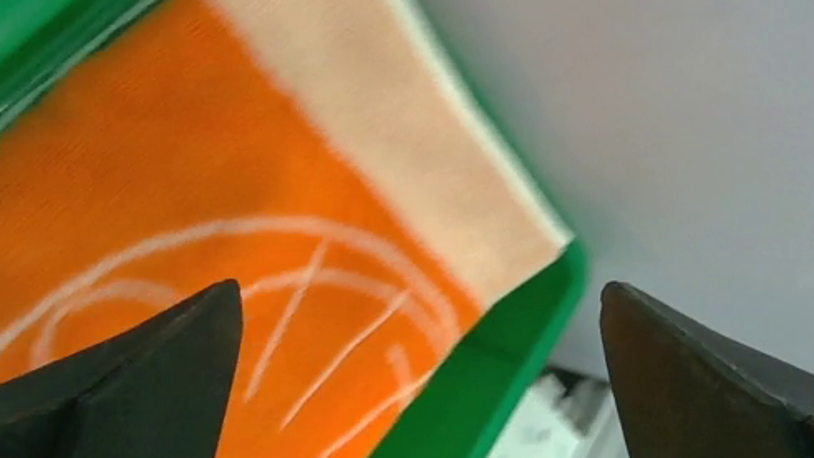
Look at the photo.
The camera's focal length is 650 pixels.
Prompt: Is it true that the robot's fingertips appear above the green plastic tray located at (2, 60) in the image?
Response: no

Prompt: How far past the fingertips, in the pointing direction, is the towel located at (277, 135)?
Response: roughly 8.3 centimetres

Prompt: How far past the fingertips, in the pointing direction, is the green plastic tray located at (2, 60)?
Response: roughly 5.5 centimetres

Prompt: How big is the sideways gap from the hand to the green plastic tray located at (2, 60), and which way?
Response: 10.7 centimetres to the left

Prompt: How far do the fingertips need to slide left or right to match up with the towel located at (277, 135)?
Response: 4.9 centimetres to the left

